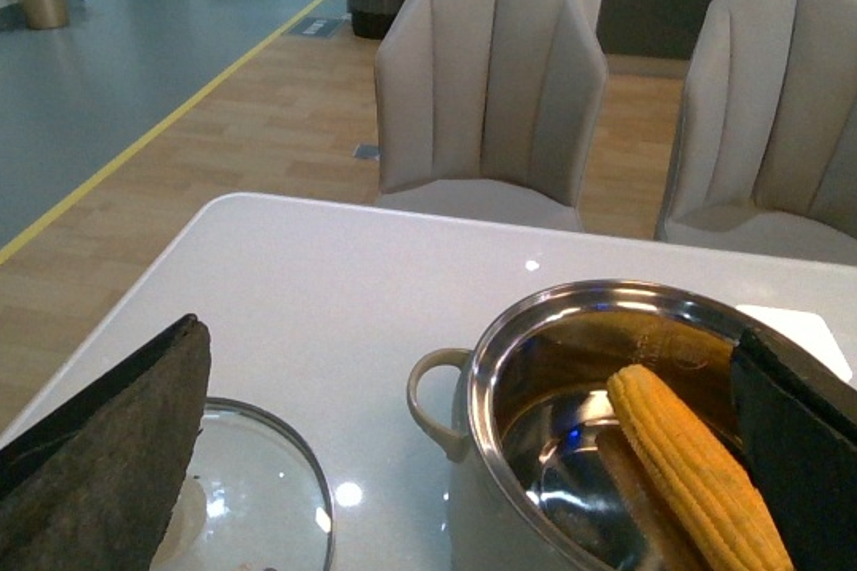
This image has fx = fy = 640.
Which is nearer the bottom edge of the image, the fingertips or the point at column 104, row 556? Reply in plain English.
The point at column 104, row 556 is nearer the bottom of the image than the fingertips.

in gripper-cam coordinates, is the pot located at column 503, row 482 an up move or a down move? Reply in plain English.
To face the pot located at column 503, row 482 head-on, the arm should shift in its camera frame down.

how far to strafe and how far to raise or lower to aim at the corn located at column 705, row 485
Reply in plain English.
To aim the arm at the corn located at column 705, row 485, jog it 16.5 cm to the right and 25.6 cm down.

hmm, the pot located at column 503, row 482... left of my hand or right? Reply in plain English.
From the hand's current position, the pot located at column 503, row 482 is to the right.

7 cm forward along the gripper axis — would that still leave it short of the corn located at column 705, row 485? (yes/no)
yes

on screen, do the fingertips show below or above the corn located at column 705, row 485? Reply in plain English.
The fingertips appear above the corn located at column 705, row 485 in the photo.

